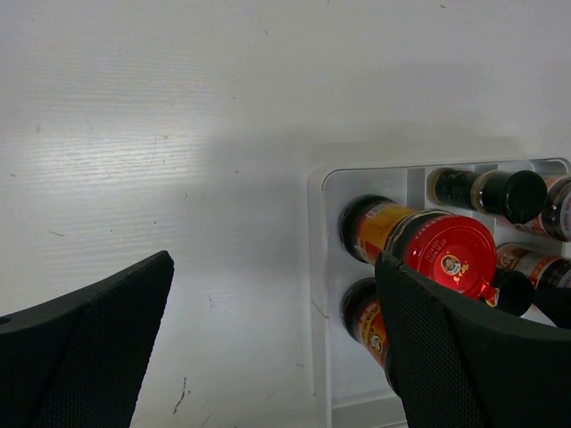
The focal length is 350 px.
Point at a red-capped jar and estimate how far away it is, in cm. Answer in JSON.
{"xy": [444, 245], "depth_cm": 22.0}
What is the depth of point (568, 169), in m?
0.352
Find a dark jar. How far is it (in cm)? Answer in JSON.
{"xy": [514, 196], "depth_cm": 26.3}
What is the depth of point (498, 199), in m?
0.270
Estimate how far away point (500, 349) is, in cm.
6.1
